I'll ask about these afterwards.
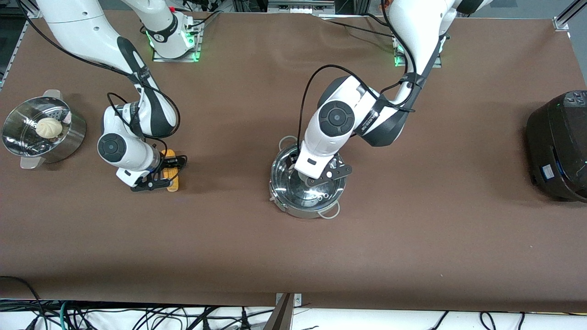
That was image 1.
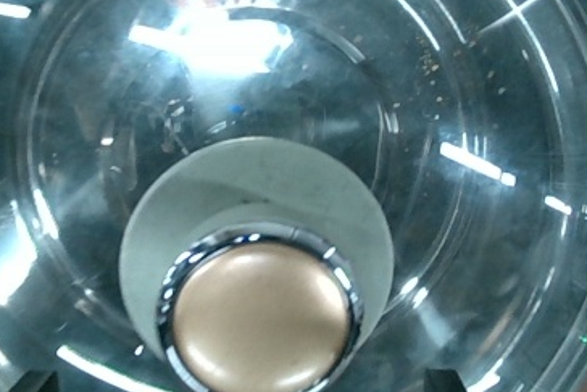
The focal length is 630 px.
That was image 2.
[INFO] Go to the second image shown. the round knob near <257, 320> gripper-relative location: right: 0 centimeters / up: 3 centimeters / back: 3 centimeters
